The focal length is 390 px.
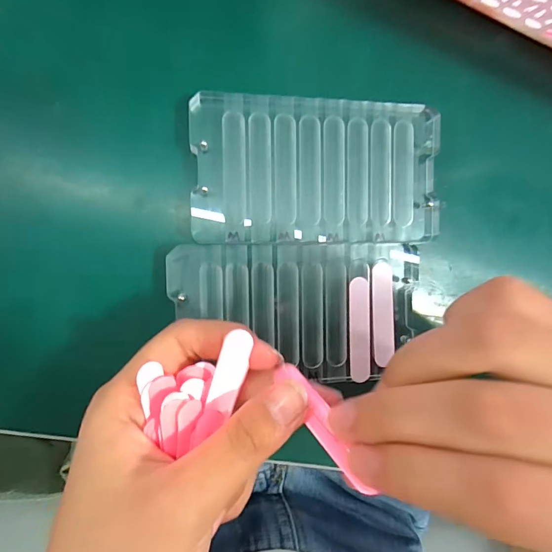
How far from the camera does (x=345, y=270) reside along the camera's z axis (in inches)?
7.39

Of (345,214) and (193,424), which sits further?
(345,214)

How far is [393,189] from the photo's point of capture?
0.630 ft

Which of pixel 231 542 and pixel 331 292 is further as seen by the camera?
pixel 231 542

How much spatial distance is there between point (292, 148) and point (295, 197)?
2.3 cm

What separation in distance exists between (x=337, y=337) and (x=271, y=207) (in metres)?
0.070

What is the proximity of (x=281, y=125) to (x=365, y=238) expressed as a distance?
0.067 meters

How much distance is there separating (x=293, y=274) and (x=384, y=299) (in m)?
0.048

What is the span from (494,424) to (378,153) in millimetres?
135

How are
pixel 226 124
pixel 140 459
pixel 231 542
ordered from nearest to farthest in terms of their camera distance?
pixel 140 459 → pixel 226 124 → pixel 231 542

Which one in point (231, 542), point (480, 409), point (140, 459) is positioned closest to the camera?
point (480, 409)

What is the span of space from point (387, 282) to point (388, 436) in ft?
0.317

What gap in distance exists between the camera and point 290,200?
182 millimetres

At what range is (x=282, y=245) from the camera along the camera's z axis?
18.2 cm

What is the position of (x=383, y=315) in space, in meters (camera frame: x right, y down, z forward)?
(0.053, 0.020, 0.191)

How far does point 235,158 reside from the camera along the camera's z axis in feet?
0.582

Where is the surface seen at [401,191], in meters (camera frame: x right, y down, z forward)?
(0.063, -0.042, 0.194)

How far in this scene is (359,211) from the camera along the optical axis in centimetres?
18.9

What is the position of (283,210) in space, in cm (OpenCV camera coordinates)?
(0.3, -3.1, 18.2)

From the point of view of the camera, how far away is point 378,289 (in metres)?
0.191

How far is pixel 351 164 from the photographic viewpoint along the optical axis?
0.187 meters

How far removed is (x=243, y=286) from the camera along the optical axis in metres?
0.180
